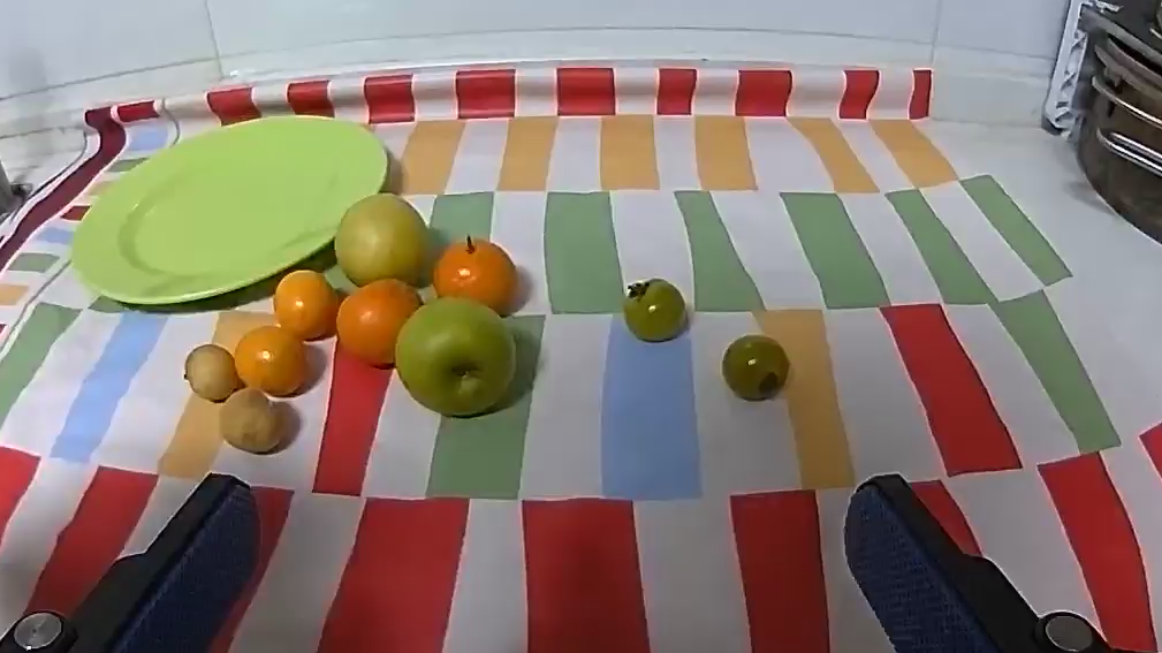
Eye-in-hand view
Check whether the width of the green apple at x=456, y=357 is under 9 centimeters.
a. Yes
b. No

a. Yes

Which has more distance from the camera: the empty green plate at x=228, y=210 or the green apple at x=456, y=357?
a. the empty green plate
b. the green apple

a. the empty green plate

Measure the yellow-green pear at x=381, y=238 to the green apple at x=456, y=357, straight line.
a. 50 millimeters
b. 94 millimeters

b. 94 millimeters

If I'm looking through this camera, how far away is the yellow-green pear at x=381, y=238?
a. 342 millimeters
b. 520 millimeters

a. 342 millimeters

